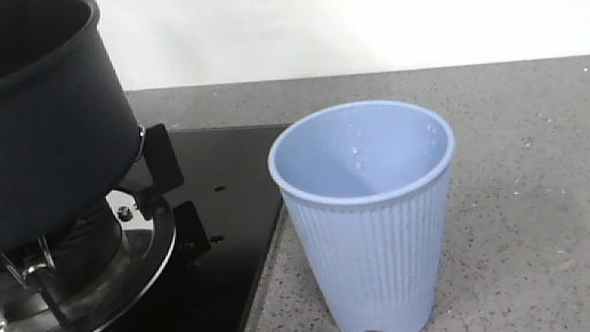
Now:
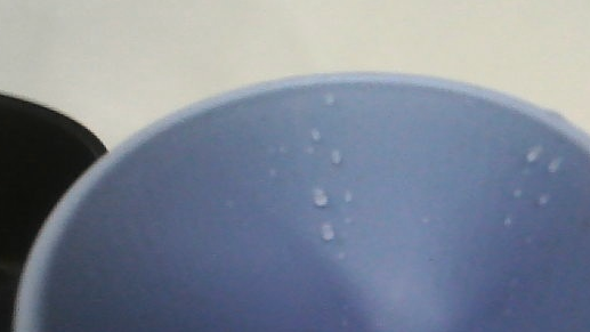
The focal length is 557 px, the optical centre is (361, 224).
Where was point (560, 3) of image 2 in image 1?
out of view
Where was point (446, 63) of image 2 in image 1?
out of view
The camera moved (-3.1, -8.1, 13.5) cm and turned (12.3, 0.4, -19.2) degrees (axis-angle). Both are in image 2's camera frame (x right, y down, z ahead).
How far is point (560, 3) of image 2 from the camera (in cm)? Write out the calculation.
Same point in image 1: out of view, so can't triangulate
Depth: about 35.6 cm
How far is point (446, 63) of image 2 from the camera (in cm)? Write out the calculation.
Same point in image 1: out of view, so can't triangulate
Depth: about 38.4 cm
